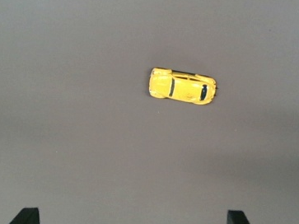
Up/down (gripper camera) from the tool axis to the car seen at (181, 87): up
the car seen at (181, 87) distance along gripper axis (metres): 0.337
the car seen at (181, 87) side relative to gripper (left/right): right
